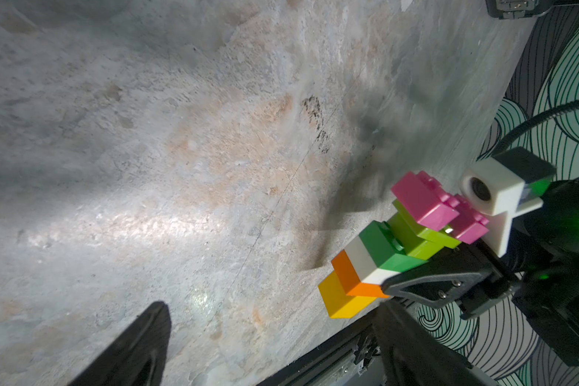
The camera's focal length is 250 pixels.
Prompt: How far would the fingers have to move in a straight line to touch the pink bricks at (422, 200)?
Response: approx. 14.8 cm

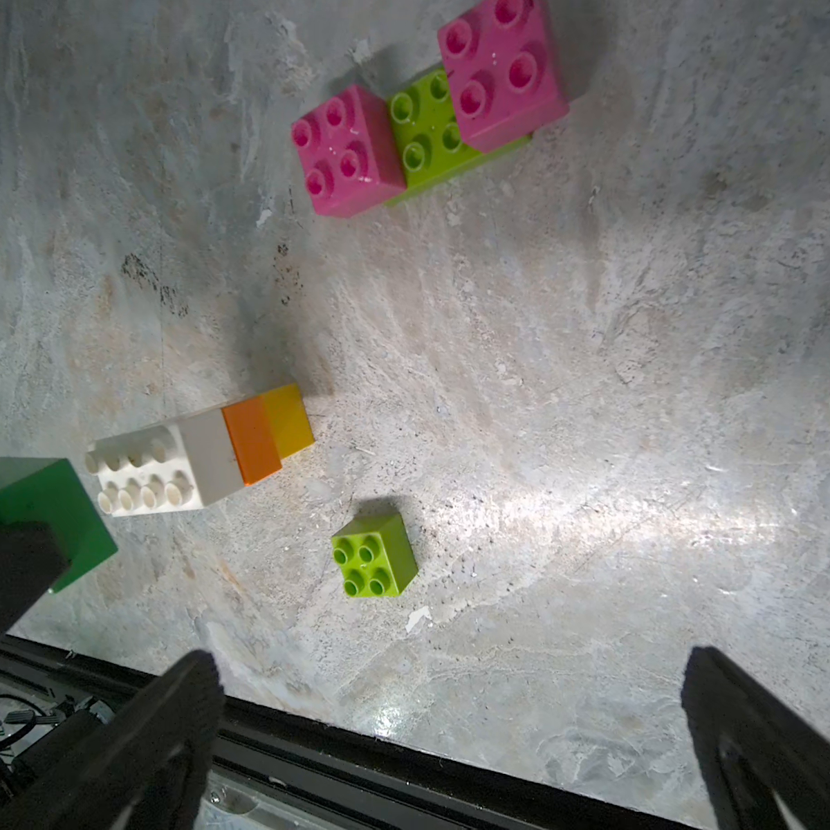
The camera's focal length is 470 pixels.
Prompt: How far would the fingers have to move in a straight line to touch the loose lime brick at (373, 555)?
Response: approx. 12.8 cm

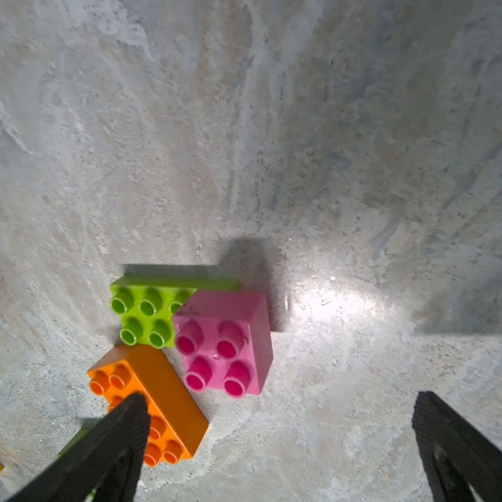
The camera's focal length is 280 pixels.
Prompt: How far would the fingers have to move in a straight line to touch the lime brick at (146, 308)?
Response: approx. 7.6 cm

